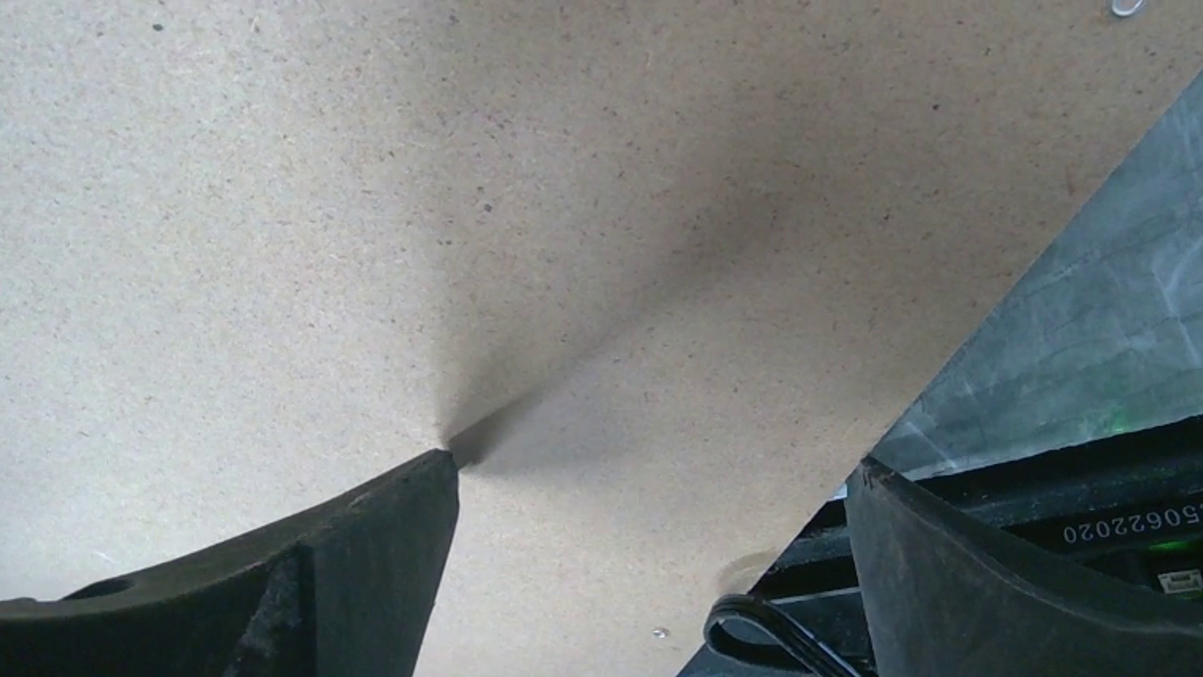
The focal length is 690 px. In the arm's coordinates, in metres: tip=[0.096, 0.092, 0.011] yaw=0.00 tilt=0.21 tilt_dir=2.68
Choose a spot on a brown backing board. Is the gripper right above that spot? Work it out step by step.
Brown backing board: pixel (660, 221)
Where the gripper would land: (648, 464)
Error right in the picture ~ 0.004 m
Error up in the picture ~ 0.062 m
Picture right, in the arm's axes = (cos(yaw), sin(yaw)) = (cos(0.00), sin(0.00)) = (1.000, 0.000)
Picture up, in the arm's axes = (-sin(yaw), cos(yaw)) = (0.000, 1.000)
Move = error right * picture right + error up * picture up = 0.004 * (1.000, 0.000) + 0.062 * (0.000, 1.000) = (0.004, 0.062) m
Goal = tip + move = (0.096, 0.092) + (0.004, 0.062) = (0.100, 0.154) m
Length of the move = sqrt(0.004**2 + 0.062**2) = 0.062 m
Lined up (within 0.02 m)? 0.062 >= 0.02, so no
